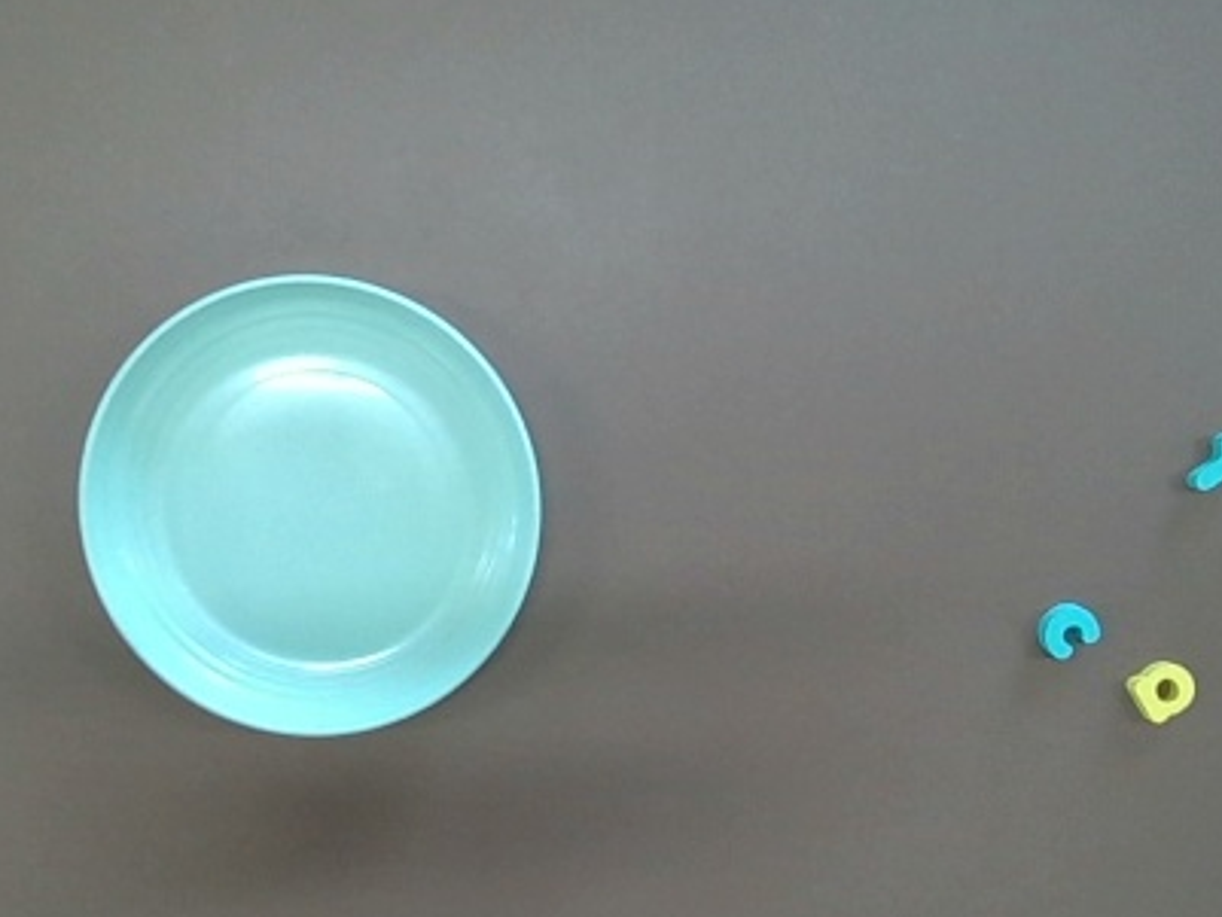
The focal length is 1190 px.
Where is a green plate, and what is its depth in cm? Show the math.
Position in the image: (312, 473)
Endpoints: (80, 505), (537, 505)
Size in the image = 537 - 80 = 457 px
True size ~ 19.6 cm
Distance = focal length * true size / size in the image = 1190 * 19.6 / 457 = 51.0 cm
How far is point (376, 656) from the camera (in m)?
0.535
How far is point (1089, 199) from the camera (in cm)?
50.5
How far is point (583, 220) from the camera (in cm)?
50.8
